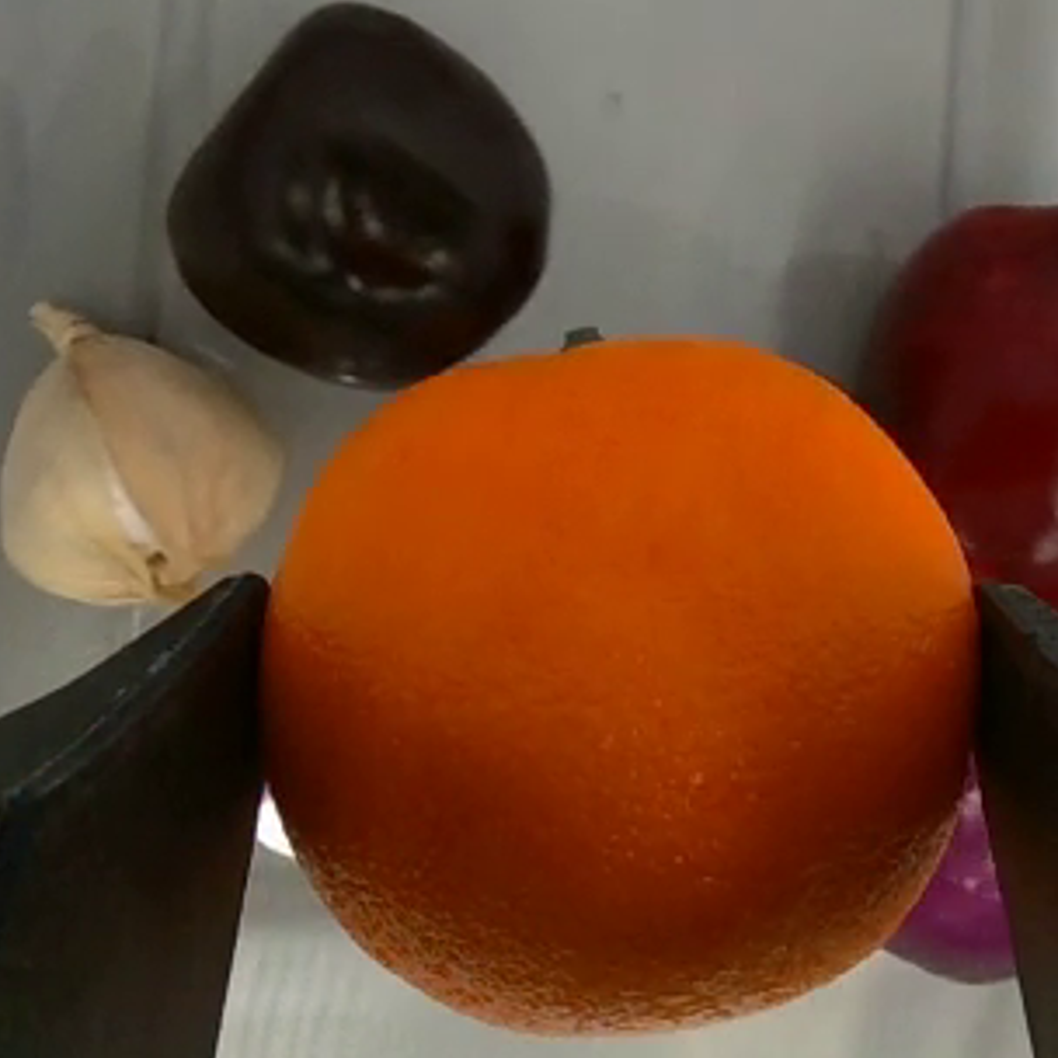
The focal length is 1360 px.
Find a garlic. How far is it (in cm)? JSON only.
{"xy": [133, 468], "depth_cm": 22.2}
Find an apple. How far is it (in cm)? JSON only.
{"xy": [1056, 398], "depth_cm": 26.0}
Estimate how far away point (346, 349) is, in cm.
23.3
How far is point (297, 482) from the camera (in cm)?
27.4
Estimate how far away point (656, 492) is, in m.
0.12
